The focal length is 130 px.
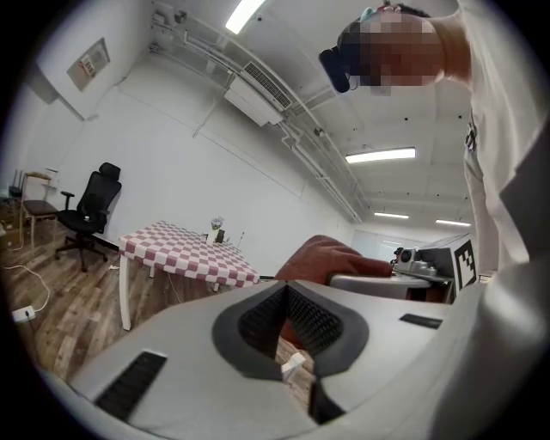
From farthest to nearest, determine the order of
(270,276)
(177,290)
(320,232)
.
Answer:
(320,232) → (270,276) → (177,290)

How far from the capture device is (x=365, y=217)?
4450mm

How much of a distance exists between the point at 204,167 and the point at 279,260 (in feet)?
7.370

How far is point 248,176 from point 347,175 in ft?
8.740

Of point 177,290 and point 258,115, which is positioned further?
point 258,115

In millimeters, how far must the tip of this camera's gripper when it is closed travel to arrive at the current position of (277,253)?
2630

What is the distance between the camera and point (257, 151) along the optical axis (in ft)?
6.747

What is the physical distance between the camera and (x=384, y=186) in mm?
2894

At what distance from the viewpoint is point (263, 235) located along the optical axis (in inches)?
93.72

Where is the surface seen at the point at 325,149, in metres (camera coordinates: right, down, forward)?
(0.891, -1.395, 2.384)

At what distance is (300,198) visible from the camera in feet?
9.504

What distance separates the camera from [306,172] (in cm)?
291.7

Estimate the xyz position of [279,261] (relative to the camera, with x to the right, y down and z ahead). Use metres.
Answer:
(-0.033, 0.954, 2.726)

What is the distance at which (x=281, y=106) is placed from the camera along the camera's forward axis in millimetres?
1416

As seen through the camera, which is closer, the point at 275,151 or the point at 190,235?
the point at 190,235

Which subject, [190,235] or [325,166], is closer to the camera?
[190,235]

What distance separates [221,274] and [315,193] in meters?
2.963

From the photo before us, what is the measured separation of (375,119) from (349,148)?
0.849 m

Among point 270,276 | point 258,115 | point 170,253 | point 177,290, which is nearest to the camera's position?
point 170,253

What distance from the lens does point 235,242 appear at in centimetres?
202.7

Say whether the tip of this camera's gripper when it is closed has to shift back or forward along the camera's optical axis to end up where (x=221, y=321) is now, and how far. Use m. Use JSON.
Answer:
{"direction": "back", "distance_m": 0.046}

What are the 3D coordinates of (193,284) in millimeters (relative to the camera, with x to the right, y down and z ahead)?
(-1143, 869, 1402)

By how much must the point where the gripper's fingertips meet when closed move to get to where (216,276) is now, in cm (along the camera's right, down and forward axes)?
(-41.9, 32.2, 63.0)

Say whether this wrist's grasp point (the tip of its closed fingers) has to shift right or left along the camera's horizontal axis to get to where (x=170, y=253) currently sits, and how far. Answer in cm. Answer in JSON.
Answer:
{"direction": "left", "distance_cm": 68.3}

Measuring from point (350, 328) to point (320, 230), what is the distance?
364.5cm

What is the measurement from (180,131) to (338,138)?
8.625 ft

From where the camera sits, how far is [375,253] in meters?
3.719
